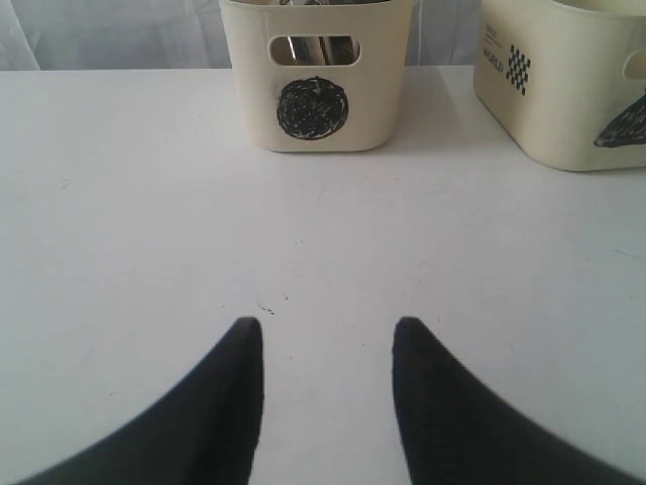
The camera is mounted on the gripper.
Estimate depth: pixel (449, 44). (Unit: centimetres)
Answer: 73.3
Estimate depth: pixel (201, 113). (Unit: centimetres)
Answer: 58.5
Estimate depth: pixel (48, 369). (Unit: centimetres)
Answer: 29.8
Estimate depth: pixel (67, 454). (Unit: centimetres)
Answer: 25.6
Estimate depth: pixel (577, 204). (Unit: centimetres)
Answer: 42.5
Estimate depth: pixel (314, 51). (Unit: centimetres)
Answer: 44.5
